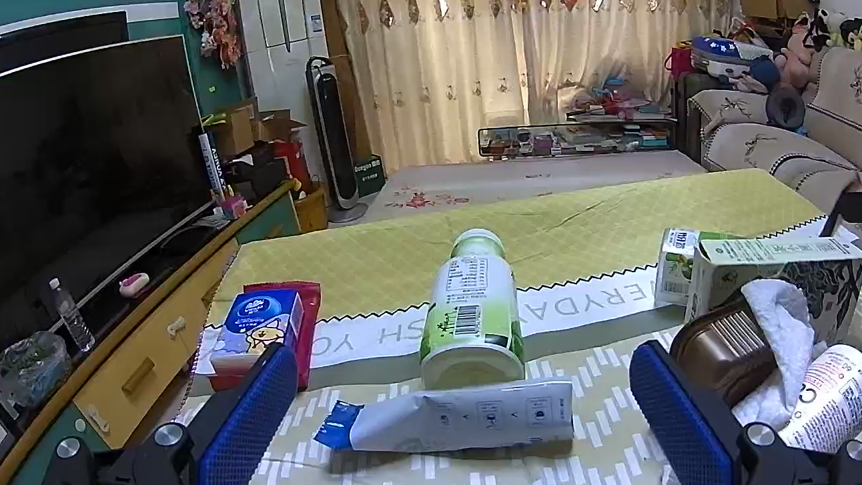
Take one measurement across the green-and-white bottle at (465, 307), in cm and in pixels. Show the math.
Real size ≈ 4.7 cm
Edge pixels: (428, 312), (516, 302)
Size in the image = √((516 - 428)² + (312 - 302)²) = 89 px
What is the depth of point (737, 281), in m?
0.17
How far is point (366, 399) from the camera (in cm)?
22.2
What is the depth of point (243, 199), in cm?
171.8
